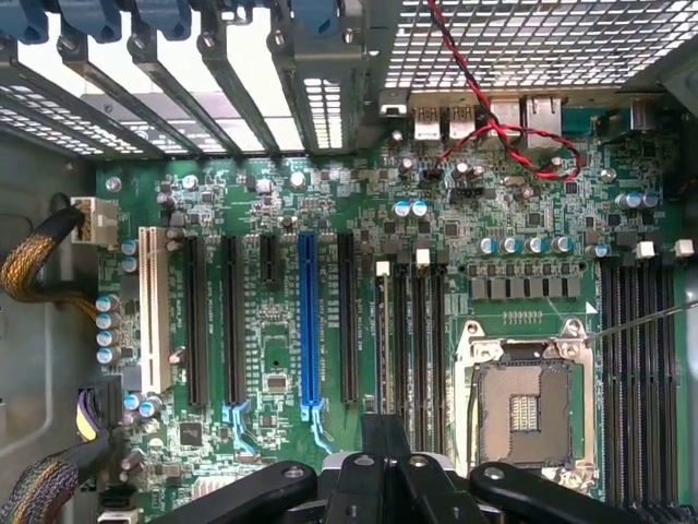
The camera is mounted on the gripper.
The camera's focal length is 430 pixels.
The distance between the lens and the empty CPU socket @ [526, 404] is 235 millimeters.
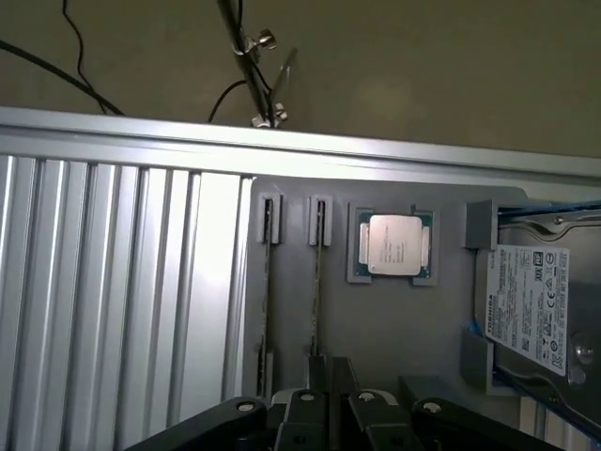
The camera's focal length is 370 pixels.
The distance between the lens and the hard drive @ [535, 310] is 196 millimeters.
